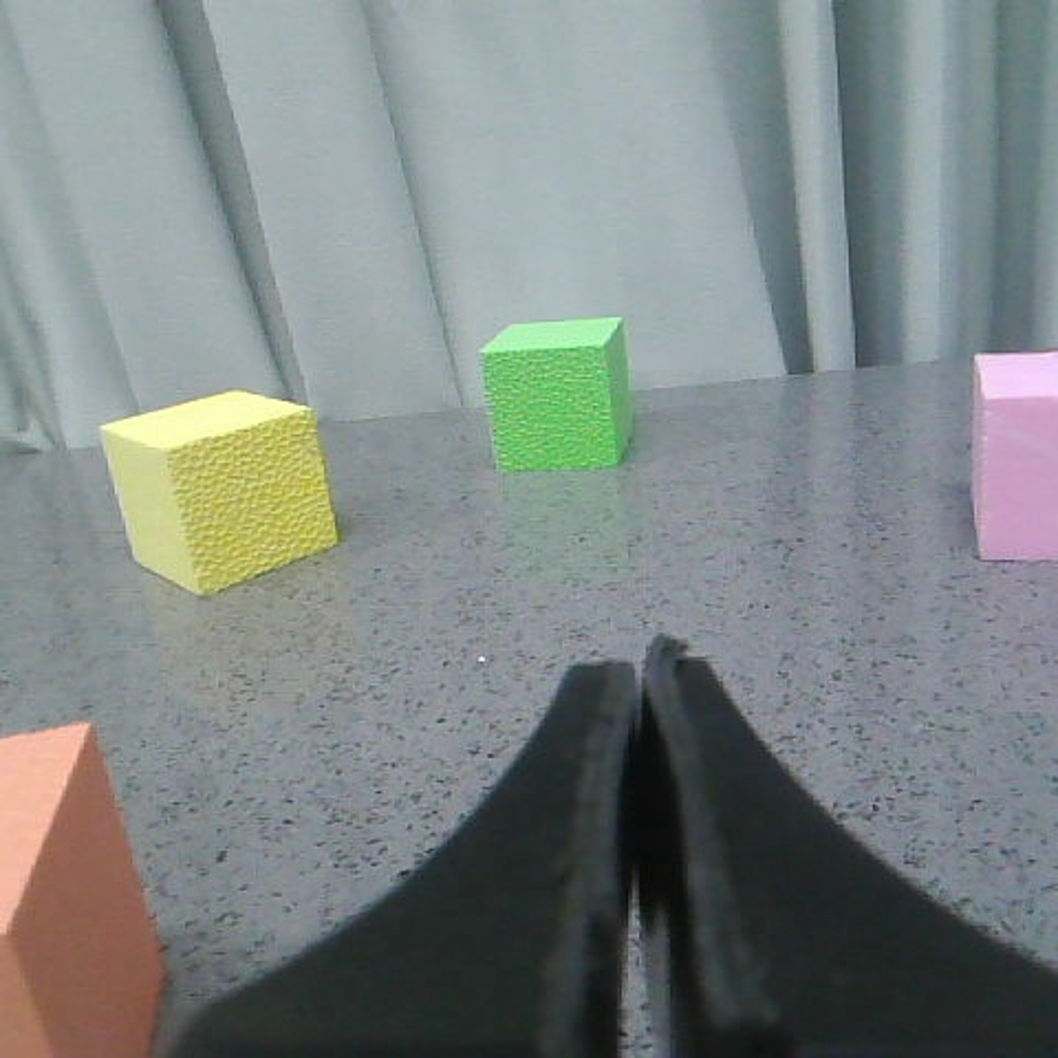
Range to the yellow cube @ x=219, y=488?
(A) 410mm
(B) 820mm
A
need width of the yellow cube @ x=219, y=488
(A) 141mm
(B) 86mm
B
